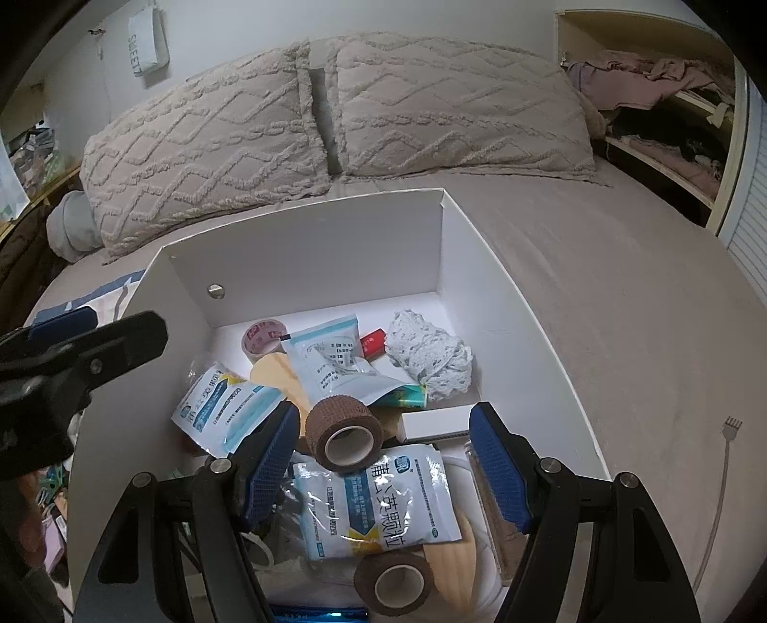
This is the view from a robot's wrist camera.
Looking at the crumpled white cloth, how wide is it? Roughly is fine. 0.04 m
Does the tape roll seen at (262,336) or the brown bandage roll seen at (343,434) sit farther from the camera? the tape roll
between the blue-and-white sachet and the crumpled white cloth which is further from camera the crumpled white cloth
